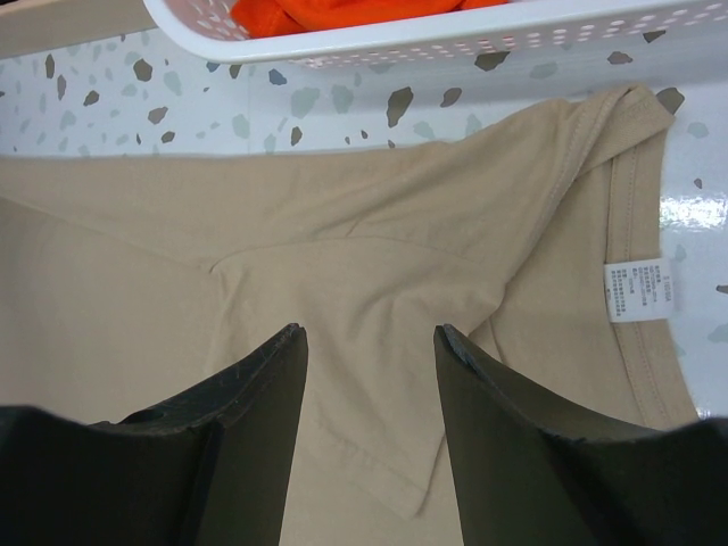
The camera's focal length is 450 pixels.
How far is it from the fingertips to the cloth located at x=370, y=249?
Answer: 0.142 meters.
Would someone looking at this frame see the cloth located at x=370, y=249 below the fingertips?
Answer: No.
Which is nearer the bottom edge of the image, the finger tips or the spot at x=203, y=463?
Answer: The spot at x=203, y=463.
